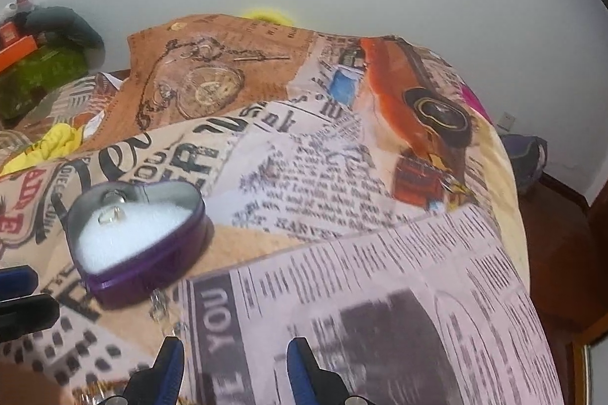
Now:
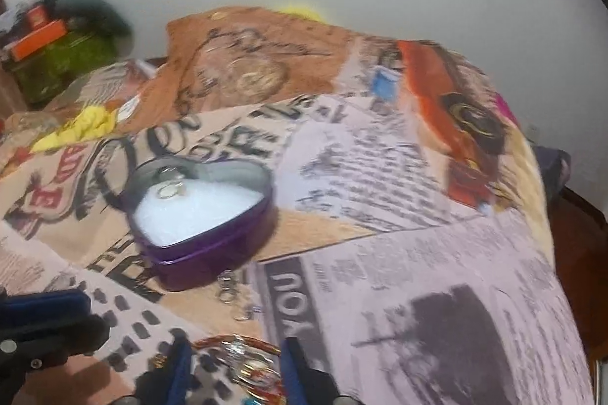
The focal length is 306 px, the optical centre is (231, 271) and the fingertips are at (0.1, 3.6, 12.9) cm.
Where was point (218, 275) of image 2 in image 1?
[150, 294]
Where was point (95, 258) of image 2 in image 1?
[47, 282]
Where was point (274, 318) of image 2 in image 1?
[198, 335]
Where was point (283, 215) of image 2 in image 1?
[218, 231]
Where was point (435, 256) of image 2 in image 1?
[373, 263]
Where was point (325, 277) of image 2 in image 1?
[252, 291]
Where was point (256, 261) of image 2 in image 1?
[186, 279]
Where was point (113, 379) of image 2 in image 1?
[60, 391]
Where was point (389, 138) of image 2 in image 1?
[335, 142]
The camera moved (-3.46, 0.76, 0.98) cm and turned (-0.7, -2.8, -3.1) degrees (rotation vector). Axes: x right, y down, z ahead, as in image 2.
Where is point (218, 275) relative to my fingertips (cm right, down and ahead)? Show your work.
In image 1: (150, 294)
Lens distortion: small
Without the rotation = (150, 294) rotated by (0.7, 2.8, 3.1) degrees = (165, 286)
Shift in x = 165 - 218 = -53 px
Pixels from centre = 165 - 231 = -66 px
Depth = (focal length * move right - pixels from centre * move ahead) / shift = (306 * (-3.46) - (-66) * 0.98) / (-53) = (-1058.76 - (-64.68)) / (-53) = -994.08 / (-53) = 18.8 cm
Right of the camera = (x - centre x) * depth / focal length = (218 - 231) * 18.8 / 306 = -0.8 cm
Down from the camera = (y - centre y) * depth / focal length = (275 - 271) * 18.8 / 306 = 0.2 cm
From the fingertips = (right, down, depth) - fingertips = (-0.8, 0.2, 18.8) - (0.1, 3.6, 12.9) = (-0.9, -3.4, 5.9) cm
Would the fingertips close on that exact spot? no
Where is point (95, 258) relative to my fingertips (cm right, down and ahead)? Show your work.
In image 1: (47, 282)
Lens distortion: too large to triangulate
Estimated depth: about 20.4 cm
Right of the camera: about -9.7 cm
Down from the camera: about -0.9 cm
From the fingertips = (right, down, depth) - fingertips = (-9.7, -0.9, 20.4) - (0.1, 3.6, 12.9) = (-9.8, -4.5, 7.5) cm
Would the fingertips close on that exact spot? no
